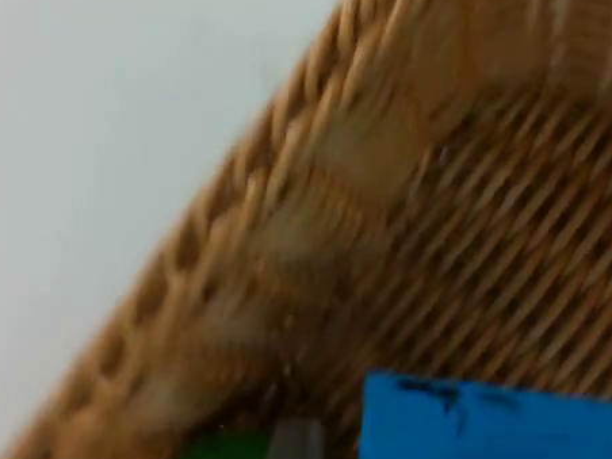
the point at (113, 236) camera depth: 23.0 centimeters
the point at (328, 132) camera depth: 16.7 centimeters
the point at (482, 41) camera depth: 20.2 centimeters
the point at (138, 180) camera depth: 23.1 centimeters
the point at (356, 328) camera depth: 20.9 centimeters
